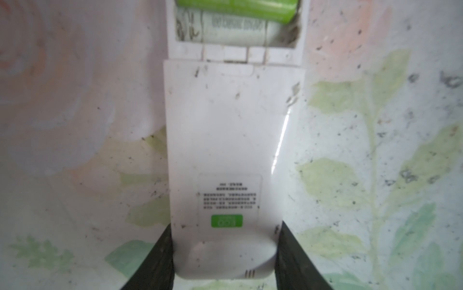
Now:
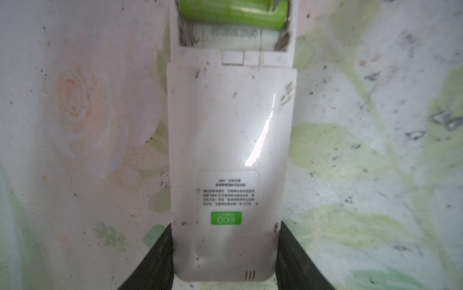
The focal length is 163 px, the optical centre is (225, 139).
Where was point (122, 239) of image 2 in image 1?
[67, 258]
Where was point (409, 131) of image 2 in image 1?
[387, 179]
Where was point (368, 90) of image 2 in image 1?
[376, 143]
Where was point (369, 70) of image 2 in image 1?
[382, 128]
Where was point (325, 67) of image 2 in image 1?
[355, 116]
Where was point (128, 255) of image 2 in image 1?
[73, 276]
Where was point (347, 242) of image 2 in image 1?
[324, 254]
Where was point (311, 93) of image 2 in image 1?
[339, 134]
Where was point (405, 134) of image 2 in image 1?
[384, 180]
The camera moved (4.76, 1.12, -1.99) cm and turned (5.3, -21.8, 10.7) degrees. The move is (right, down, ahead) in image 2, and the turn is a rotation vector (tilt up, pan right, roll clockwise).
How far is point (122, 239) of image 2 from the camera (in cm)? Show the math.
In image 1: (67, 258)
Lens distortion: small, but non-square pixels can throw off triangulation
Depth ≈ 13.7 cm
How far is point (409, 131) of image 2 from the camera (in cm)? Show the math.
In image 1: (387, 179)
Lens distortion: small
Without the rotation = (387, 179) rotated by (-5.3, 21.8, -10.7) degrees = (627, 169)
Disparity in x = 627 − 409 = 218 px
Pixels from centre = 627 − 225 = 402 px
Depth = (focal length × move right − pixels from centre × move ahead) ÷ disparity = (163 × 4.76 − 402 × (-1.99)) ÷ 218 = (775.88 − (-799.98)) ÷ 218 = 1575.86 ÷ 218 = 7.2 cm
